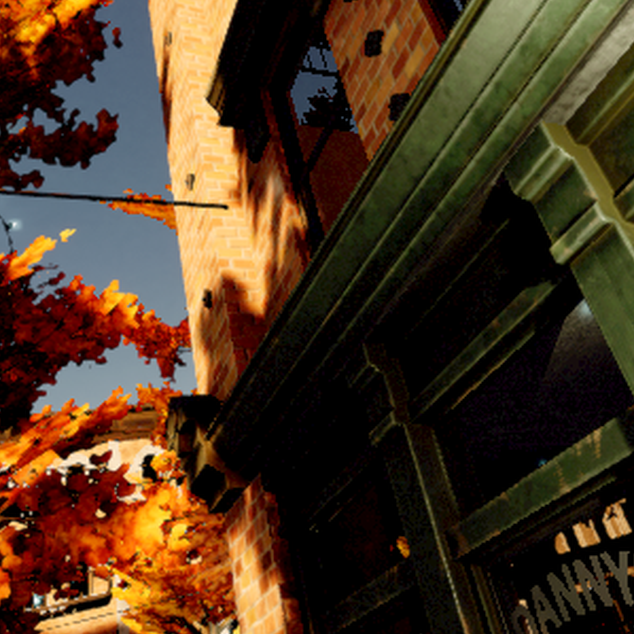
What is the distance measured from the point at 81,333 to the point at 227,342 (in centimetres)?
139

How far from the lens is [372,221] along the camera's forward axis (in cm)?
286

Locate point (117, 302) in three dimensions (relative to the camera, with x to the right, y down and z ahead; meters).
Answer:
(-1.51, -0.17, 5.77)

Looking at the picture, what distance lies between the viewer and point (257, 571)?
4600 millimetres

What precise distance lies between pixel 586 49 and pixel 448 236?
929mm

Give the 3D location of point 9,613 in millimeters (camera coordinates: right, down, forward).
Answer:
(-1996, 1945, 5418)

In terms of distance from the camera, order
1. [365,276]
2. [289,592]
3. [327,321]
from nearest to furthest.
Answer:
[365,276] < [327,321] < [289,592]

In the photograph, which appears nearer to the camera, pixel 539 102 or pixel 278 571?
pixel 539 102

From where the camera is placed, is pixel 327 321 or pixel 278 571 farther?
pixel 278 571

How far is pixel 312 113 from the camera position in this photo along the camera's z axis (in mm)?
11580

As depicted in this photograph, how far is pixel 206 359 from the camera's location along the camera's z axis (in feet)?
17.6

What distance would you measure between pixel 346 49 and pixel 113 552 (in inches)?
129

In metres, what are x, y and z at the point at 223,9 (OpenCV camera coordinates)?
(-0.80, -2.77, 5.98)

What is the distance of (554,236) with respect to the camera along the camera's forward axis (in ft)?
7.10

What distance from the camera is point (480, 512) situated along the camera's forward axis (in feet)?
8.85

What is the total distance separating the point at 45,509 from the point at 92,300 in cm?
155

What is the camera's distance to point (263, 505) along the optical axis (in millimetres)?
4505

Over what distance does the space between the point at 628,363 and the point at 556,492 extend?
59 cm

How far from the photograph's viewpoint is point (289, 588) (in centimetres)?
429

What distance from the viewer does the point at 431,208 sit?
2623 millimetres

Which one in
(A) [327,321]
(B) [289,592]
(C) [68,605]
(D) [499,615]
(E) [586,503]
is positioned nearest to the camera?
(E) [586,503]

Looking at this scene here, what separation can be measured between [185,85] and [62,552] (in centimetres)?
377

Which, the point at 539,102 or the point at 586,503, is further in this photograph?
the point at 586,503
